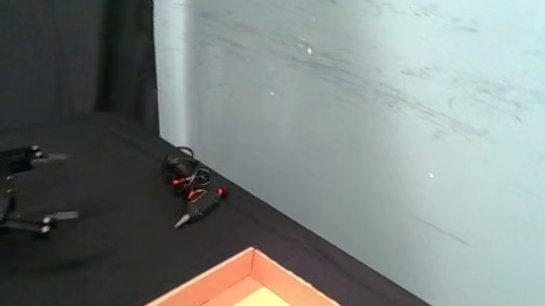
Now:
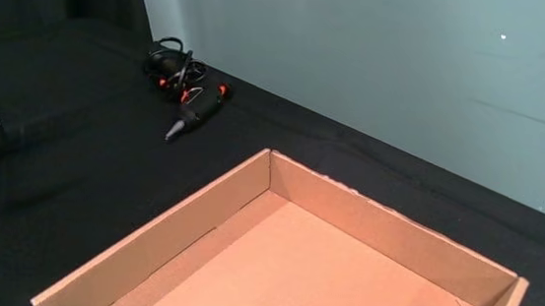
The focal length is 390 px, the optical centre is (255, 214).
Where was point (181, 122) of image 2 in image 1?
[188, 215]
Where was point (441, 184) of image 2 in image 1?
[372, 284]
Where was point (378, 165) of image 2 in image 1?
[330, 265]
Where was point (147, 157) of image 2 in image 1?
[159, 240]
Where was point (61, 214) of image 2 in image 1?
[94, 278]
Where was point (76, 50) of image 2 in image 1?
[103, 141]
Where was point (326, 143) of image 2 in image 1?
[294, 243]
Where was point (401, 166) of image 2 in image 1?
[346, 267]
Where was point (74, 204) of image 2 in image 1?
[104, 271]
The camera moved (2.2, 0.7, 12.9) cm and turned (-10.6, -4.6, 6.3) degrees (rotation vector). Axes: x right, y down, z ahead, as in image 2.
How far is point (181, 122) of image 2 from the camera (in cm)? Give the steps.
Same point in image 1: (188, 215)
Lens distortion: small
With the camera's turn undone = (188, 215) rotated by (10.6, 4.6, -6.3) degrees = (216, 148)
Parallax in x = 216 - 181 = 35 px
Pixels from centre = 216 - 255 = -39 px
Depth = (focal length * move right - pixels from centre * move ahead) / parallax = (390 * 2.2 - (-39) * 12.9) / 35 = (858 - (-503.1)) / 35 = 1361.1 / 35 = 38.9 cm
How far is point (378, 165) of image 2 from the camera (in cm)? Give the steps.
Same point in image 1: (330, 265)
Lens distortion: small
With the camera's turn undone = (330, 265) rotated by (10.6, 4.6, -6.3) degrees = (364, 183)
Parallax in y = 183 - 165 = 18 px
Pixels from centre = 183 - 214 = -31 px
Depth = (focal length * move down - pixels from centre * move ahead) / parallax = (390 * 0.7 - (-31) * 12.9) / 18 = (273 - (-399.9)) / 18 = 672.9 / 18 = 37.4 cm
